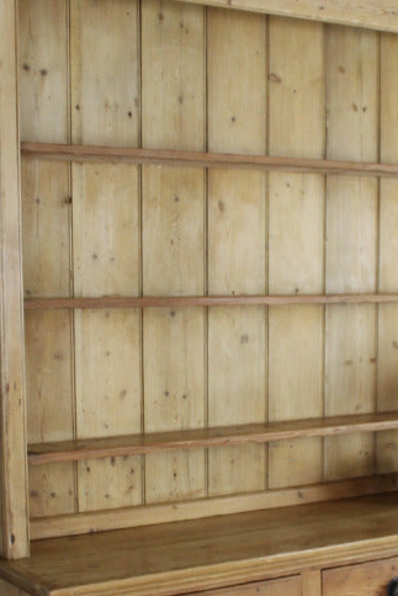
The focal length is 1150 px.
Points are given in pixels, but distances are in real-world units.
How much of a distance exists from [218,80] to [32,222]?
62 centimetres

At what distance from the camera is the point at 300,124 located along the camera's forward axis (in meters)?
3.08

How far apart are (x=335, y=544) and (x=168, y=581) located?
1.43 ft

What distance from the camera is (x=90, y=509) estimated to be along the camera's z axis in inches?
108

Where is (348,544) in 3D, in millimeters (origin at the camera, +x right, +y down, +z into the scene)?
(337, 558, 2562)

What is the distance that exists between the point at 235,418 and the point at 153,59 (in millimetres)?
903

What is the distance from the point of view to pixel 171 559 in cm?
242

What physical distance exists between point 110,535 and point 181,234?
759 millimetres

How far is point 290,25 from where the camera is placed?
3.06m

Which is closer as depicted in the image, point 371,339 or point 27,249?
point 27,249

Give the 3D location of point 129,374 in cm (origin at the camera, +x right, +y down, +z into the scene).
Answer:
(-17, 19, 282)

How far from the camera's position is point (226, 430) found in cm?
287

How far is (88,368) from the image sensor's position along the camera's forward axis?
276 cm

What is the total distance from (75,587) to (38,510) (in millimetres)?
509

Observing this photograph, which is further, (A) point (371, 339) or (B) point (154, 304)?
(A) point (371, 339)

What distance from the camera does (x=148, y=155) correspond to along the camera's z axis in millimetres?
2688

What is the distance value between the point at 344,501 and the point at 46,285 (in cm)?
99

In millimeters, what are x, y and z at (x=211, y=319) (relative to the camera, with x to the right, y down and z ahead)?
(31, 55, 2929)

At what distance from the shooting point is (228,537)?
2625 mm

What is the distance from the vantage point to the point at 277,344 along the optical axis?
3033 millimetres
